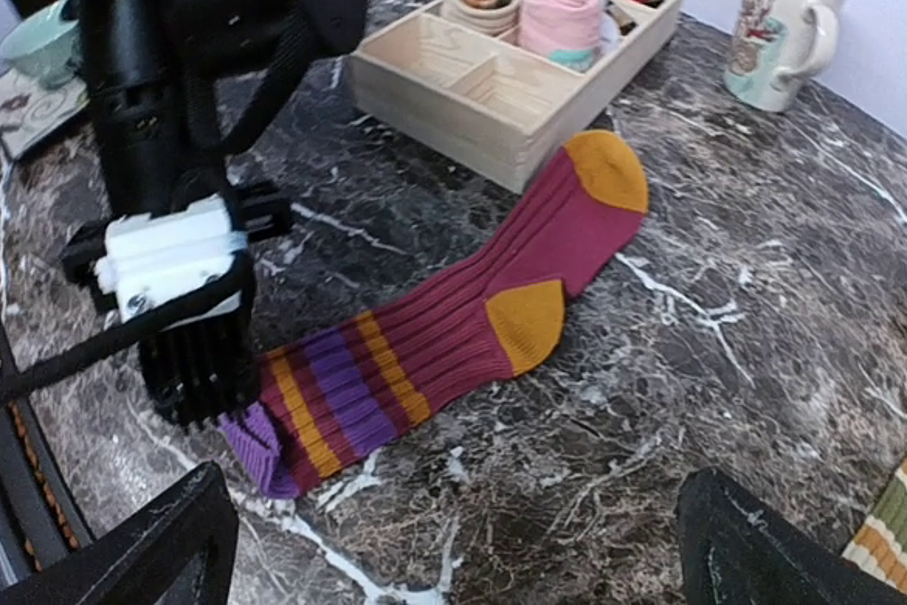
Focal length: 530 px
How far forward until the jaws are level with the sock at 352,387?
13.4 centimeters.
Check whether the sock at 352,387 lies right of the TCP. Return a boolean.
False
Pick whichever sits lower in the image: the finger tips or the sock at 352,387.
The finger tips.
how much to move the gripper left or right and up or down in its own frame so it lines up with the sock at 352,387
Left: 5.4 centimeters, down: 9.1 centimeters.
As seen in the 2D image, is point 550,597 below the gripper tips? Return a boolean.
True.
